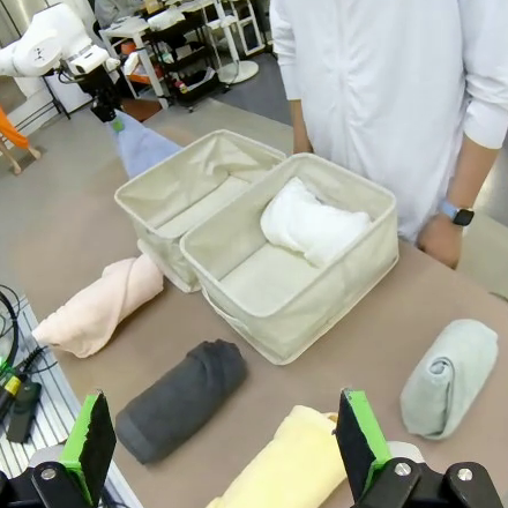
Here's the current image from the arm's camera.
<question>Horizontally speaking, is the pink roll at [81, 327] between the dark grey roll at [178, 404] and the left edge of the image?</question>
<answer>yes</answer>
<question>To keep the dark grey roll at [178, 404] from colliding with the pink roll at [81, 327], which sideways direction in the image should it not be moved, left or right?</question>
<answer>left</answer>
